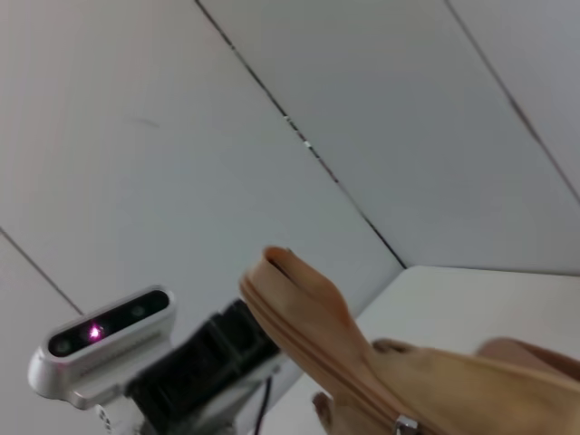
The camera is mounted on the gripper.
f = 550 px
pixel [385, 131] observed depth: 26.7 in.
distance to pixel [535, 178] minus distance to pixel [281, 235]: -12.2 in.
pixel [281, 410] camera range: 30.5 in.
